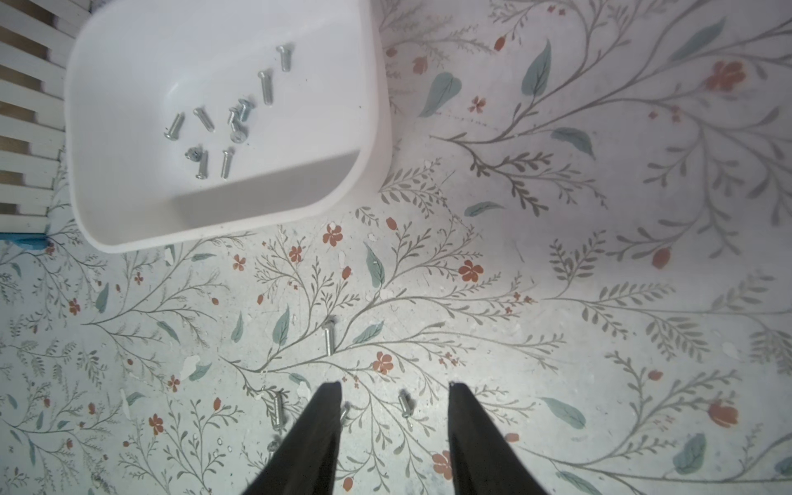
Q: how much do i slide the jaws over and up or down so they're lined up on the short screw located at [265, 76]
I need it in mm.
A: Move the gripper 106 millimeters left and 100 millimeters up.
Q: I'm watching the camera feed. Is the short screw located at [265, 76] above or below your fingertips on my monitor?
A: In the photo, the short screw located at [265, 76] is above the fingertips.
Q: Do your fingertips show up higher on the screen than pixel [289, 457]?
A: Yes.
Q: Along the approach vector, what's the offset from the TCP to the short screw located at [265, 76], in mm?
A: Around 195 millimeters to go.
